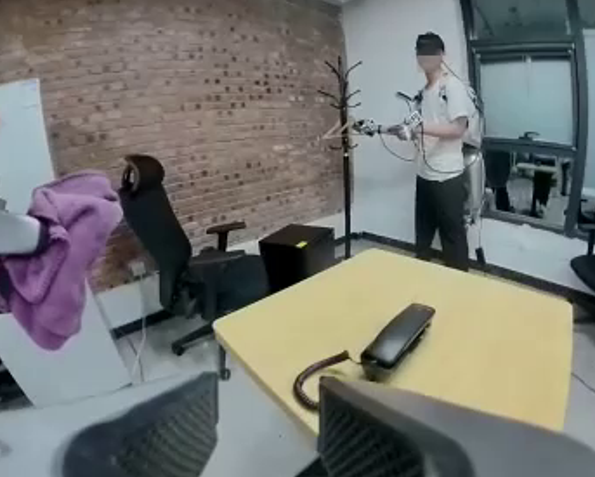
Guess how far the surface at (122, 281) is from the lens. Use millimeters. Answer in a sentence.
Relative to the camera, the surface at (122, 281) sits at a depth of 1343 millimeters.
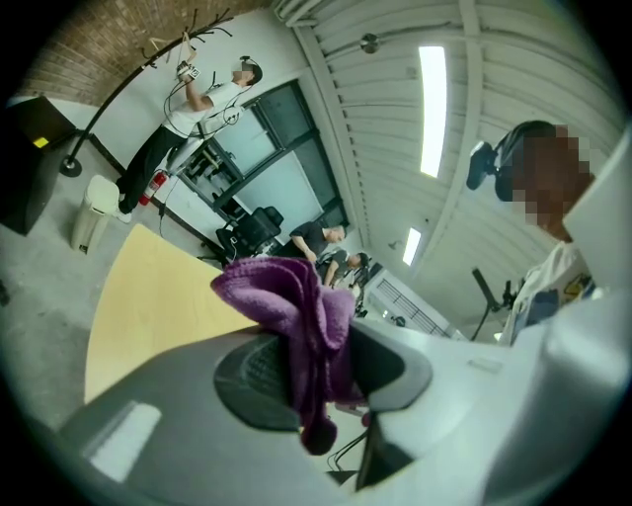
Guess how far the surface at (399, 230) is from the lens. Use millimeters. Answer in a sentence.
Relative to the camera, the surface at (399, 230) sits at a depth of 2705 millimeters.
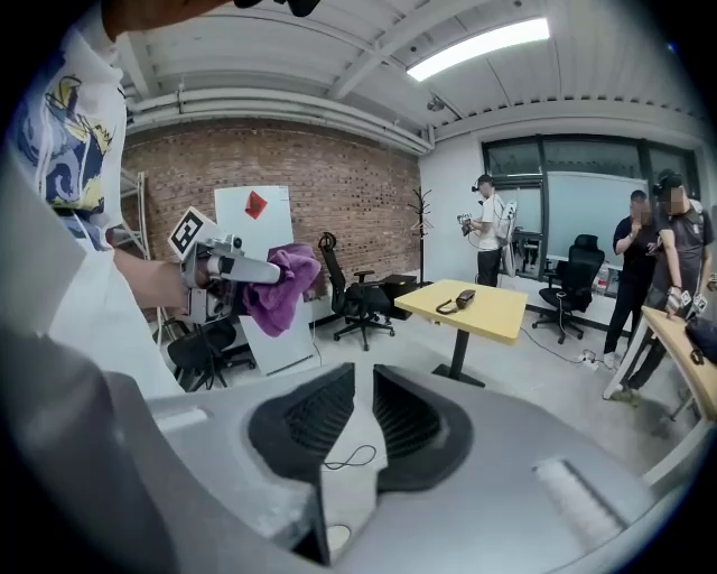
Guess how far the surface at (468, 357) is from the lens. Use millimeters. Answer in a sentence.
Relative to the camera, the surface at (468, 357) sits at a depth of 1176 millimeters.
